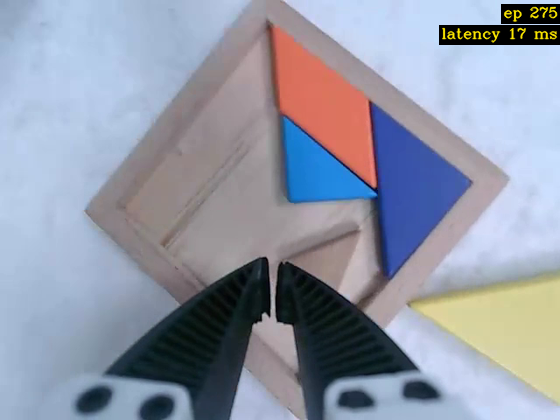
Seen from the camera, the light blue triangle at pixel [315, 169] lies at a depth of 156 millimetres.
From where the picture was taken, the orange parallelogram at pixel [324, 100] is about 155 millimetres away.
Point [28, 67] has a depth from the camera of 169 millimetres.
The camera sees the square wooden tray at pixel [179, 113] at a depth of 164 millimetres.
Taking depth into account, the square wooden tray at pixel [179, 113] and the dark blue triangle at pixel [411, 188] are 98 millimetres apart.
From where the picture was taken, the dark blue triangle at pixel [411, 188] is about 149 millimetres away.
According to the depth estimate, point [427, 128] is 149 millimetres from the camera.
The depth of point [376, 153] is 152 millimetres.
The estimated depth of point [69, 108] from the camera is 169 millimetres.
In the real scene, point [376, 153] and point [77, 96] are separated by 127 millimetres, point to point.
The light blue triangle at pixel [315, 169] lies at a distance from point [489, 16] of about 87 millimetres.
